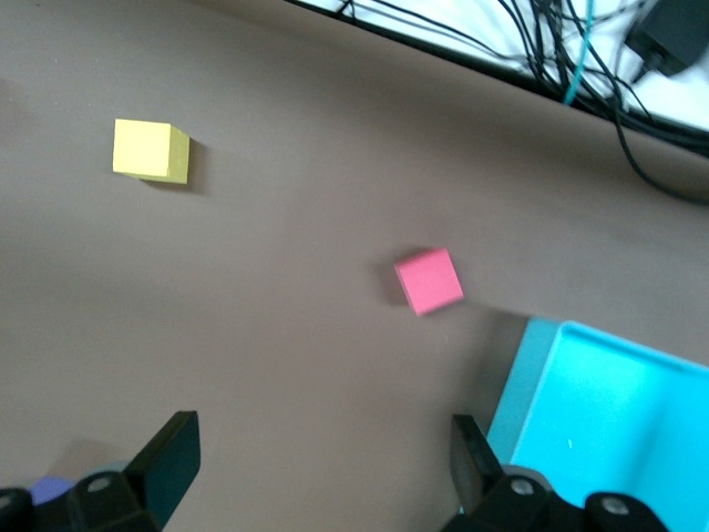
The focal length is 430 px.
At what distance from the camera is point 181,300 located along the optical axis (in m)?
0.56

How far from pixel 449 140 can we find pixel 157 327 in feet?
1.48

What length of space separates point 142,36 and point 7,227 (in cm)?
30.4

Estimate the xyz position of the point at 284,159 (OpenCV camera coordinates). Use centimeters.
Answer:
(-9.4, -14.0, 55.0)

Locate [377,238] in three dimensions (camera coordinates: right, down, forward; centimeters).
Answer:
(2.6, -3.7, 55.8)

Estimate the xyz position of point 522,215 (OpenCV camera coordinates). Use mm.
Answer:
(215, -68, 558)

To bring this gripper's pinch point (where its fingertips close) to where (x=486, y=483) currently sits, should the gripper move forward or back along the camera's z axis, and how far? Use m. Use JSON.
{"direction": "back", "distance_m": 0.051}

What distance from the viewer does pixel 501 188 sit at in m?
0.56

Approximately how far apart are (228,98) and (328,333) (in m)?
0.33

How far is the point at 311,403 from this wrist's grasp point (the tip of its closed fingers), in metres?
0.43

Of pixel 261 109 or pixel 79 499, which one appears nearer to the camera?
pixel 79 499

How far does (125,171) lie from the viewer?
490 millimetres

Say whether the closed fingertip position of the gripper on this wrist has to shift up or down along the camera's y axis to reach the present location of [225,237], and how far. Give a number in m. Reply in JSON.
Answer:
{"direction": "up", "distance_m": 0.099}

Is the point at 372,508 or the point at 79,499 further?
the point at 372,508

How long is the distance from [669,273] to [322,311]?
46.3cm

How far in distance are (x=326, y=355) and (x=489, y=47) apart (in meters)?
0.45

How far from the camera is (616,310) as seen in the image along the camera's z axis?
56.7 centimetres

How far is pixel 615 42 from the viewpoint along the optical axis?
1.786 ft

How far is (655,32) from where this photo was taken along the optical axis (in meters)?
0.52

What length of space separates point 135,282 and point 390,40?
453 mm

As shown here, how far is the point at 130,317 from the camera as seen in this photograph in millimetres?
561

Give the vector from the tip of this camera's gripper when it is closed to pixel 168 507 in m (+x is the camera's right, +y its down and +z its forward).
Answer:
(-0.045, 0.012, -0.037)

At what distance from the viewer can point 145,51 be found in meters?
0.54

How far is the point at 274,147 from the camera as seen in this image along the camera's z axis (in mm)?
549
